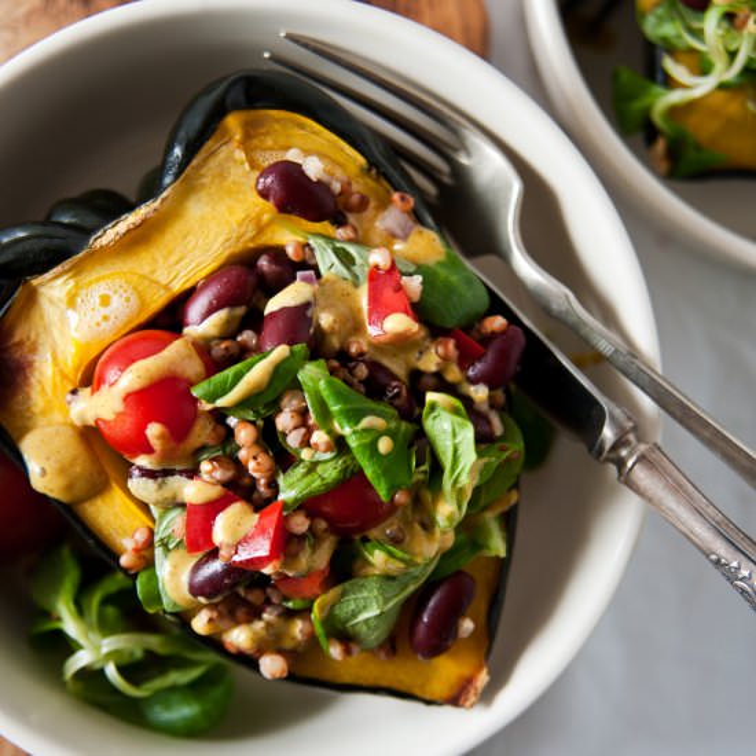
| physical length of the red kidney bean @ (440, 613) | 2 cm |
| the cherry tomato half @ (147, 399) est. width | 2 cm |
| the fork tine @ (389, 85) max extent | 5 cm |
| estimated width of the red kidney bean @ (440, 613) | 1 cm |
